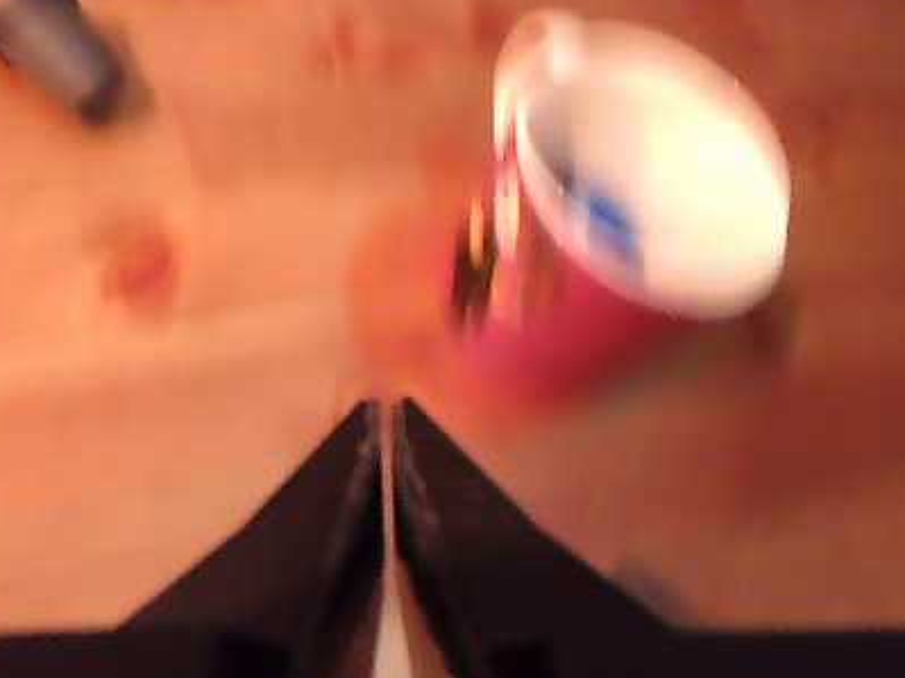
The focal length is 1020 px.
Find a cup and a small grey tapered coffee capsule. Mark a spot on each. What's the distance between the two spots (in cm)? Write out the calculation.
Cup: pixel (631, 209), depth ≈ 33.4 cm
Small grey tapered coffee capsule: pixel (41, 32), depth ≈ 31.8 cm
Offset in the image plane ≈ 19.6 cm
Depth offset = 33.4 − 31.8 = 1.6 cm
Total distance = √(offset in the image plane² + depth offset²) = √(19.6² + 1.6²) = 19.7 cm
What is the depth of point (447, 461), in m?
0.108
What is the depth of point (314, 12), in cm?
39.9
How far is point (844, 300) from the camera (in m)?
0.386
